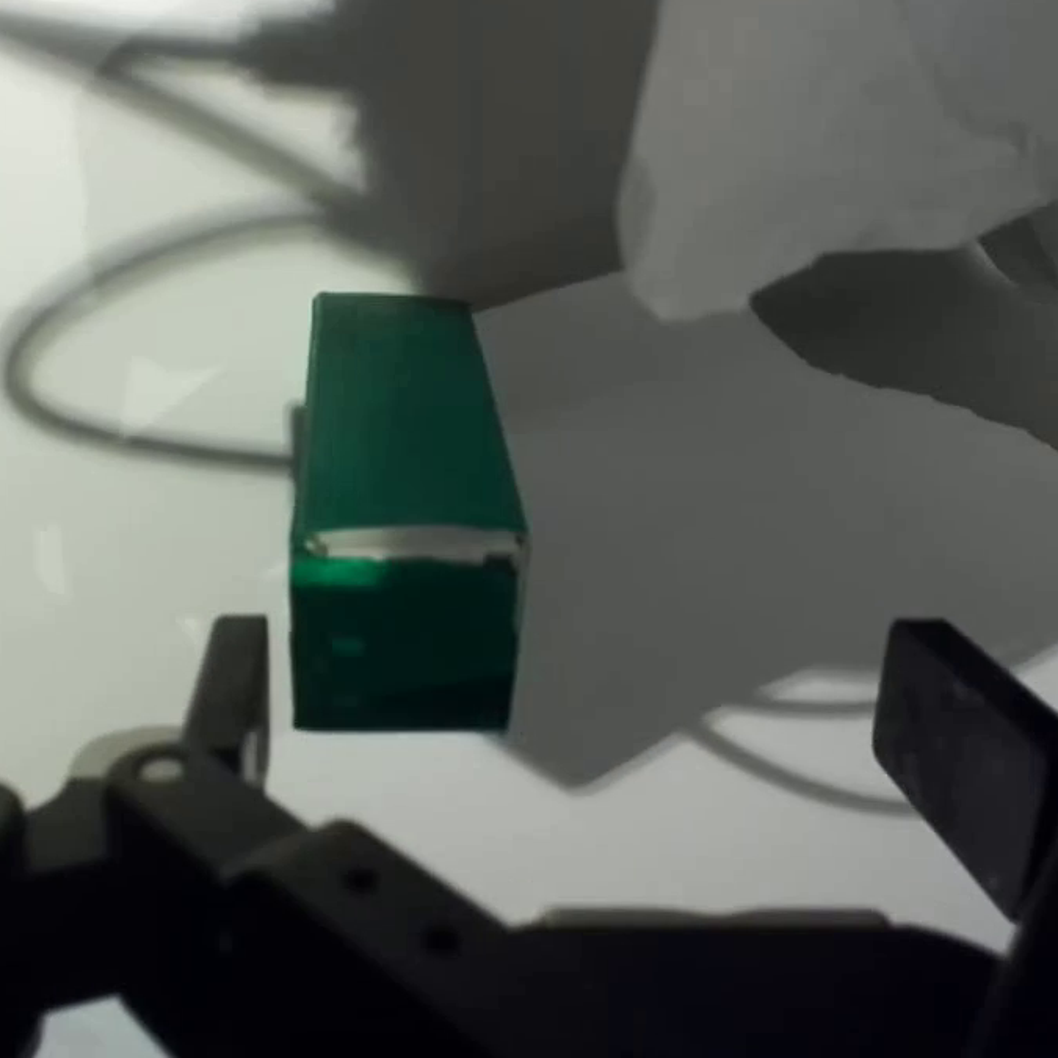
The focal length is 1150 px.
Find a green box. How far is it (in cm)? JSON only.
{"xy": [406, 433], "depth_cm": 18.9}
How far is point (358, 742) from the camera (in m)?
0.324
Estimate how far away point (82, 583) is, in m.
0.298
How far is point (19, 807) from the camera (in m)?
0.109
